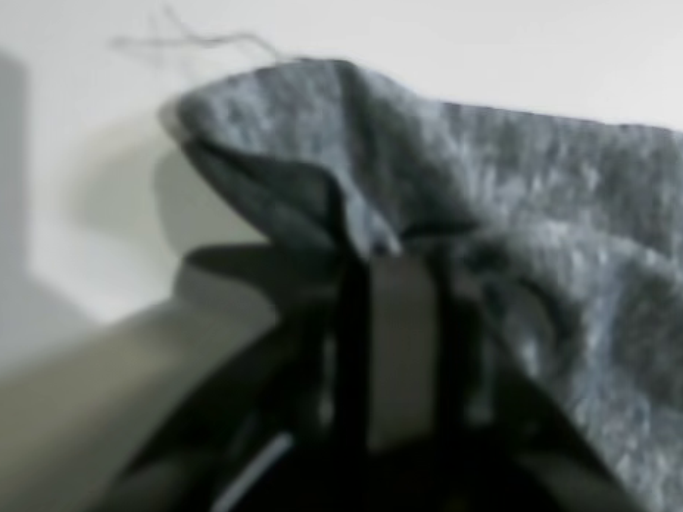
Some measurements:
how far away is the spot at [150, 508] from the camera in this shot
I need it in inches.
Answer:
Roughly 2.8 inches
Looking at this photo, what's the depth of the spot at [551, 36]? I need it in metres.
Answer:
Roughly 0.151 metres
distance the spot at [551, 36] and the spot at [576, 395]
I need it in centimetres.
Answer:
Roughly 6.7 centimetres
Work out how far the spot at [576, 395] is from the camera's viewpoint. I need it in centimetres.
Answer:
Roughly 12.7 centimetres
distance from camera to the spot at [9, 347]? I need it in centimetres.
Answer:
Roughly 11.7 centimetres
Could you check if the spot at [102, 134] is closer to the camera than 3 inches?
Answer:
No
